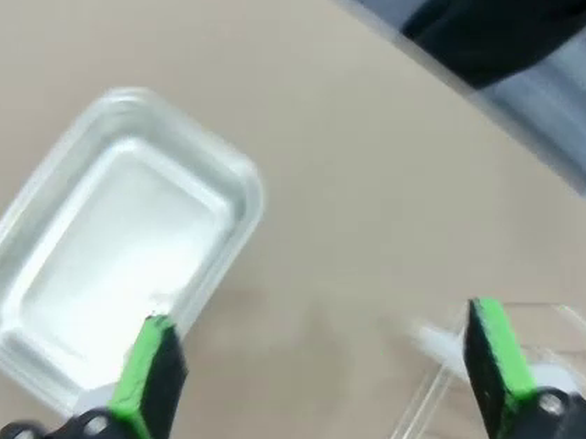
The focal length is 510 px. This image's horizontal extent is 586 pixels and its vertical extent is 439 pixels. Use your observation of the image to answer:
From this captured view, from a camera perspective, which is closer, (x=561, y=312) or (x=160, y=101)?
(x=160, y=101)

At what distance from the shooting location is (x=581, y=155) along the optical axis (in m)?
1.705

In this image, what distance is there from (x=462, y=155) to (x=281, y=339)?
221mm

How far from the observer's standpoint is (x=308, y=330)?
360 millimetres

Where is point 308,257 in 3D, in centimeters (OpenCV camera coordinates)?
(1.1, 2.8, 37.1)

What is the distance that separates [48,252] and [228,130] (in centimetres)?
16.1

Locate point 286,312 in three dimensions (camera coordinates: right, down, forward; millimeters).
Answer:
(-6, 66, 359)

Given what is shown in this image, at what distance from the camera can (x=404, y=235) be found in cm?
39.3

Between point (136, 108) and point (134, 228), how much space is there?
0.087 m

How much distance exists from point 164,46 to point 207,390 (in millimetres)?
263

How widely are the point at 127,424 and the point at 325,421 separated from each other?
27.8cm

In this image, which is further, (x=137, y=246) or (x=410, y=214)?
(x=410, y=214)

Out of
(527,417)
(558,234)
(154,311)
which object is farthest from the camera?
(558,234)

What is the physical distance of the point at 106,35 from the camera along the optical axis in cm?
37.5

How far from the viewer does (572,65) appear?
1.760 metres

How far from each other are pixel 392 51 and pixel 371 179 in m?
0.127

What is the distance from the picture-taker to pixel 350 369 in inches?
14.17

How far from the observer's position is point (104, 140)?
0.349 meters

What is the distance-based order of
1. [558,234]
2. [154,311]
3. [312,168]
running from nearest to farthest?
[154,311], [312,168], [558,234]

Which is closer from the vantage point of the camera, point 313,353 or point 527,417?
point 527,417

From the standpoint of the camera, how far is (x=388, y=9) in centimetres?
155.5

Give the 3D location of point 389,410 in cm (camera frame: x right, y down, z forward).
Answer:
(7.0, 14.4, 35.9)

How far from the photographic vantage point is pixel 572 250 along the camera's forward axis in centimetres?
43.2
